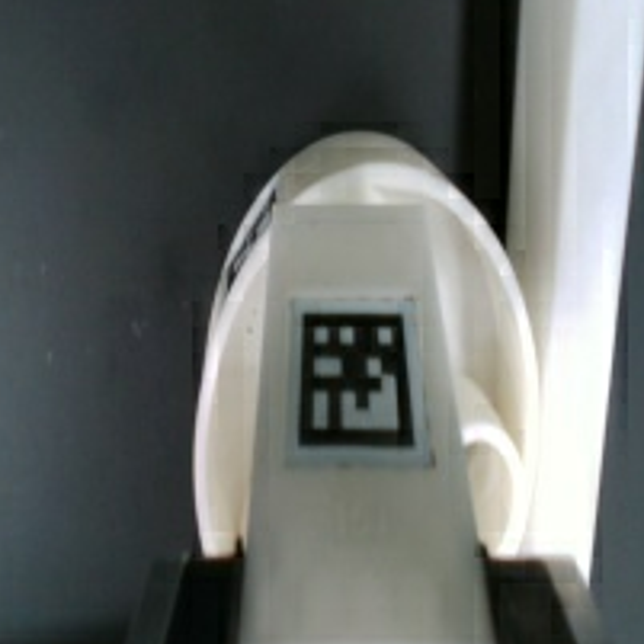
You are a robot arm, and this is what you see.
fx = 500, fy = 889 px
| pixel (40,575) camera distance (inches) | 7.0 |
| pixel (293,171) distance from lens (inches) | 6.0 |
| pixel (450,104) z-depth (inches) | 6.3 |
| distance between pixel (450,104) and pixel (635,168) (inches) | 2.7 |
| viewer distance to pixel (555,241) (inches) | 5.6 |
